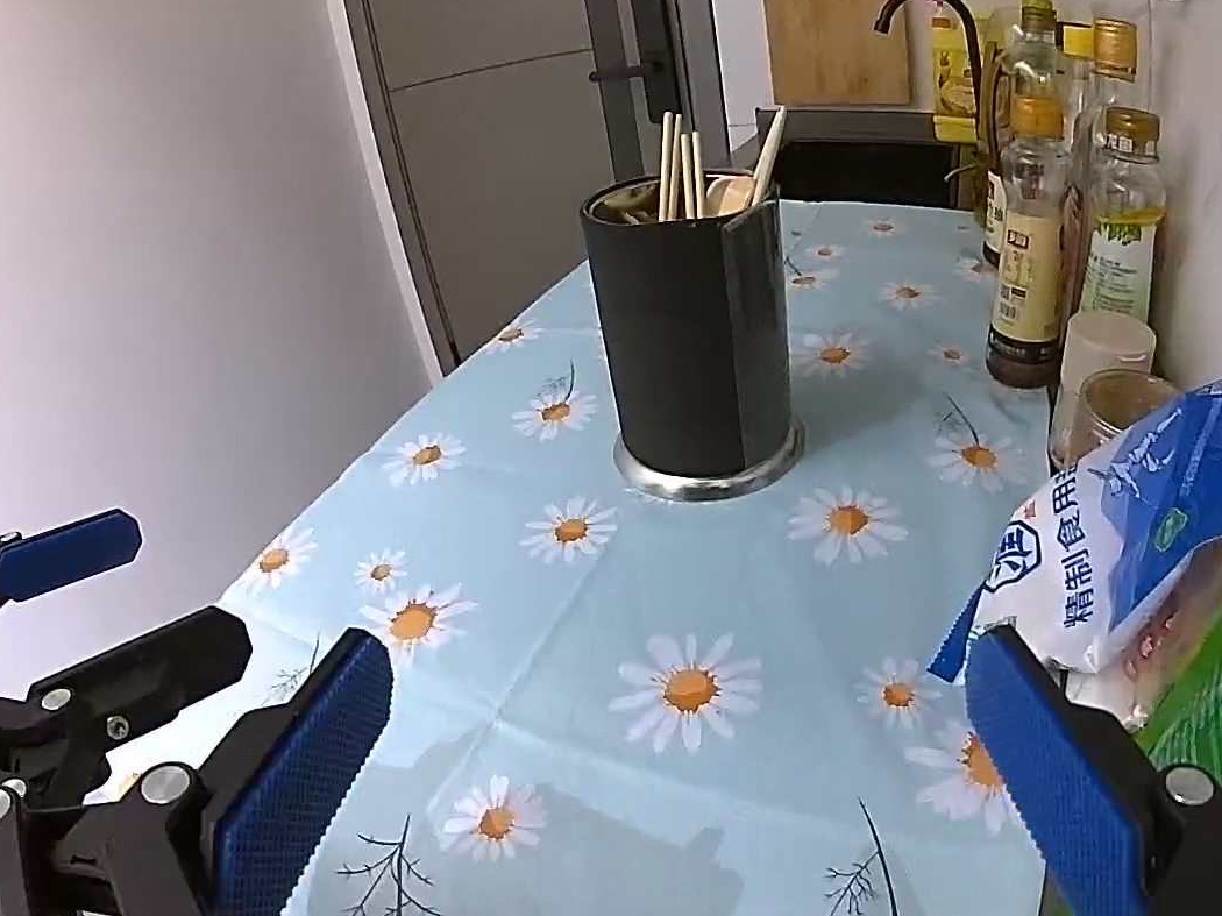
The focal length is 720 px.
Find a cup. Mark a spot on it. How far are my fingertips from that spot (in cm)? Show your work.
Where the fingertips would meet: pixel (680, 635), depth ≈ 12.9 cm
Cup: pixel (691, 295), depth ≈ 34.9 cm
Ahead = object depth - fingertip depth = 34.9 - 12.9 = 22.0 cm
Right of the fingertips ≈ 0.7 cm
Down from the fingertips ≈ -10.7 cm
Total distance = sqrt(ahead^2 + right^2 + down^2) = sqrt(22.0^2 + 0.7^2 + (-10.7)^2) = 24.5 cm
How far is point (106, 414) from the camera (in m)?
1.106
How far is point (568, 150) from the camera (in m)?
1.487
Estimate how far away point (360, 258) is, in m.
1.712
